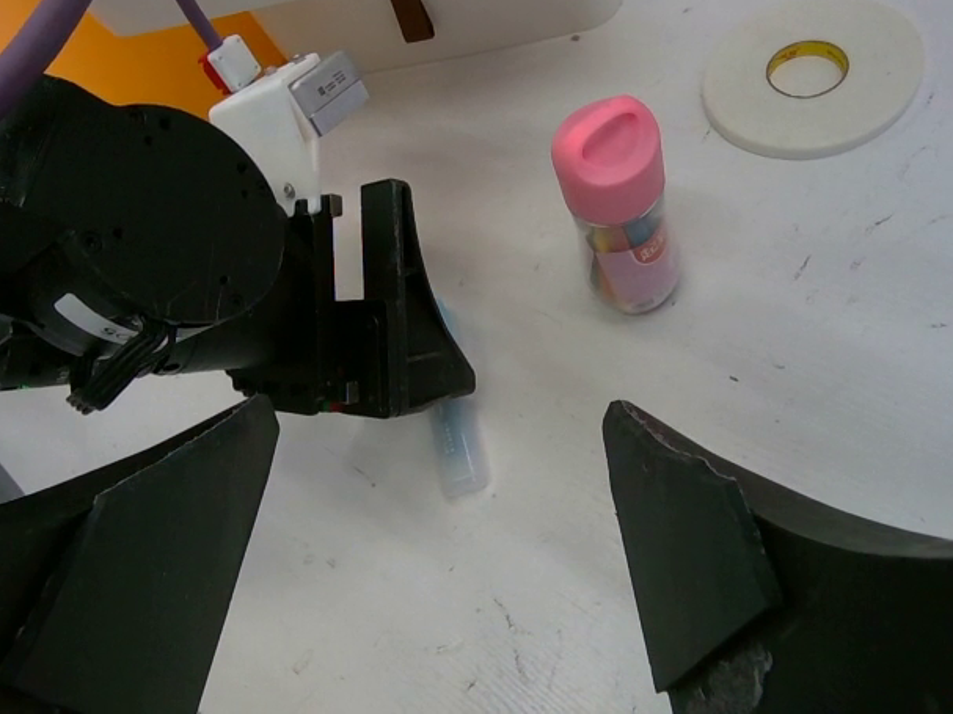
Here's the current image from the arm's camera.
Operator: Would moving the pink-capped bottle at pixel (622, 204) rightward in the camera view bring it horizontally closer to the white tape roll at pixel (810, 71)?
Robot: yes
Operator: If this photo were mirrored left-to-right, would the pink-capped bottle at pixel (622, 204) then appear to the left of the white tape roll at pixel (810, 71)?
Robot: no
